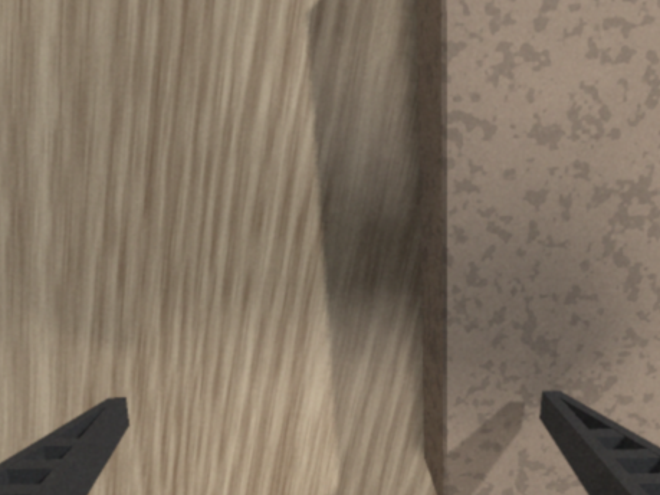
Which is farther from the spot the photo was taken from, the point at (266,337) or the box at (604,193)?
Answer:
The point at (266,337)
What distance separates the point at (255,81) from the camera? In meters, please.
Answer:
0.122 m
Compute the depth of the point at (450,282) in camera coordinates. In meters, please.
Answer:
0.111 m
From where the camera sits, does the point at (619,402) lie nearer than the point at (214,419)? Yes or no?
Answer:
Yes
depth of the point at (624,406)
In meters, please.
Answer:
0.120 m
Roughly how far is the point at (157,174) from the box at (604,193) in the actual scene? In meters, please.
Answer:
0.097 m
